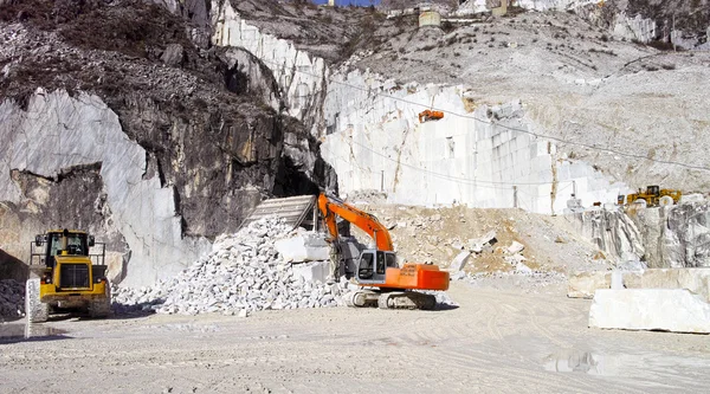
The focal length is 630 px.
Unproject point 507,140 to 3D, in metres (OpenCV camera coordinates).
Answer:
(8.94, -3.34, 37.22)

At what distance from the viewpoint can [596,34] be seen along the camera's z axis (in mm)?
57656

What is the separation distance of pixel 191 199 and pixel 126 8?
1362cm

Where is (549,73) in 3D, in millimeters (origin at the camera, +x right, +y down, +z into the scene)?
(14129, -8932, 45938)

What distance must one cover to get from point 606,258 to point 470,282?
25.6 feet

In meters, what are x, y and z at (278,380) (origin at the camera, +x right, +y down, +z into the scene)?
(-0.86, 2.07, 7.14)

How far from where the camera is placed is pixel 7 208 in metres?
20.8

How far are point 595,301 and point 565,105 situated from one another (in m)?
26.5

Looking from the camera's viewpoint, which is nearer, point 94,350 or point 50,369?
point 50,369

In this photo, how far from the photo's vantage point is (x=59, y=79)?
23.1m

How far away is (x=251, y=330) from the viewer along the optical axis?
1230cm

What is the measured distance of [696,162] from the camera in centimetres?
3009

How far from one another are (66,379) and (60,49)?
21821 millimetres

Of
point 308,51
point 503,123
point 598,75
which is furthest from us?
point 308,51

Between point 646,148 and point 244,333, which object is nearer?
point 244,333

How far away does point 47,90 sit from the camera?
22547mm

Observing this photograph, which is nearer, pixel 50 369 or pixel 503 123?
pixel 50 369

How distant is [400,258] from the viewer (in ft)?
92.5

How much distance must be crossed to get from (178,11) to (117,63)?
21.5 metres

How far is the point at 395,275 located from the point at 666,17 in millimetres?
58525

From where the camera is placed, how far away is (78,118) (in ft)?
73.6

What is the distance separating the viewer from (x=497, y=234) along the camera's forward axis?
2852cm

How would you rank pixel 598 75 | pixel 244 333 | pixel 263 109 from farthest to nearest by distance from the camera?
pixel 598 75 > pixel 263 109 > pixel 244 333
